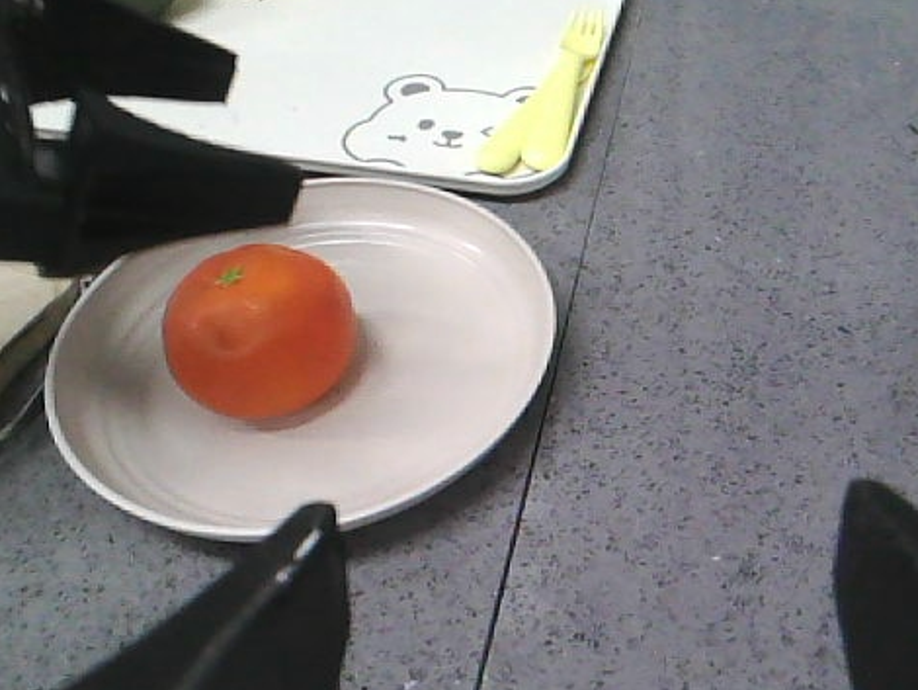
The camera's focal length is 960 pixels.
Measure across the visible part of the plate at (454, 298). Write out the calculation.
Real size ≈ 19.2 cm
Edges: (68, 464), (541, 268)
Apparent size = √((541 - 68)² + (464 - 268)²) = 512 px
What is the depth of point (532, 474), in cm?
37.1
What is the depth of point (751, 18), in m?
0.642
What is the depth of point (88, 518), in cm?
35.5
